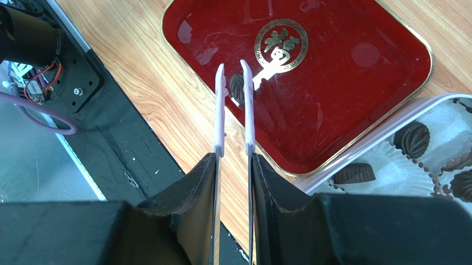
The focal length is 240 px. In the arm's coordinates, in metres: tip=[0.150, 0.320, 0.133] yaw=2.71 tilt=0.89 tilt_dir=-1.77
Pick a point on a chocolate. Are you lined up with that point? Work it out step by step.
Chocolate: at (412, 135)
Spot straight below the gripper: (261, 145)
Offset right in the image ≈ 0.134 m
Offset up in the image ≈ 0.012 m
Image right, in the arm's axes = (cos(yaw), sin(yaw)) = (cos(2.71), sin(2.71)) = (-0.908, 0.418)
Image up, in the arm's axes = (-sin(yaw), cos(yaw)) = (-0.418, -0.908)
Move = offset right · image right + offset up · image up = 0.134 · (-0.908, 0.418) + 0.012 · (-0.418, -0.908) = (-0.127, 0.045) m
New position = tip + move = (0.150, 0.320) + (-0.127, 0.045) = (0.023, 0.365) m
Length of the move = √((-0.127)² + 0.045²) = 0.135 m
Lined up (within 0.02 m)? 0.135 ≥ 0.02, so no
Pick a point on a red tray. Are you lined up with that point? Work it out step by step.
Red tray: at (358, 67)
Spot straight below the gripper: (261, 145)
Offset right in the image ≈ 0.095 m
Offset up in the image ≈ 0.078 m
Image right, in the arm's axes = (cos(yaw), sin(yaw)) = (cos(2.71), sin(2.71)) = (-0.908, 0.418)
Image up, in the arm's axes = (-sin(yaw), cos(yaw)) = (-0.418, -0.908)
Move = offset right · image right + offset up · image up = 0.095 · (-0.908, 0.418) + 0.078 · (-0.418, -0.908) = (-0.119, -0.031) m
New position = tip + move = (0.150, 0.320) + (-0.119, -0.031) = (0.031, 0.289) m
Length of the move = √((-0.119)² + (-0.031)²) = 0.123 m
Lined up (within 0.02 m)? 0.123 ≥ 0.02, so no
